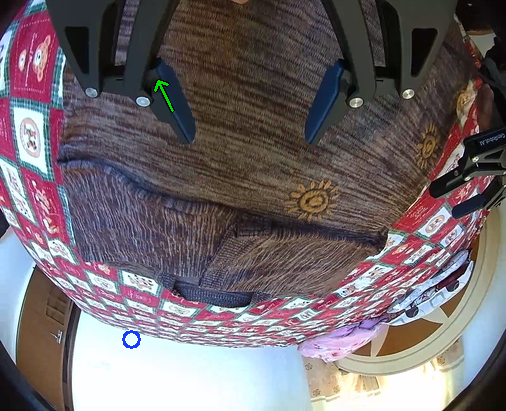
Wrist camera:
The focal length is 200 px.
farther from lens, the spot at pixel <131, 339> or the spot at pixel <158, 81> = the spot at pixel <131, 339>
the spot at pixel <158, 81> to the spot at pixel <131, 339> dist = 231 cm
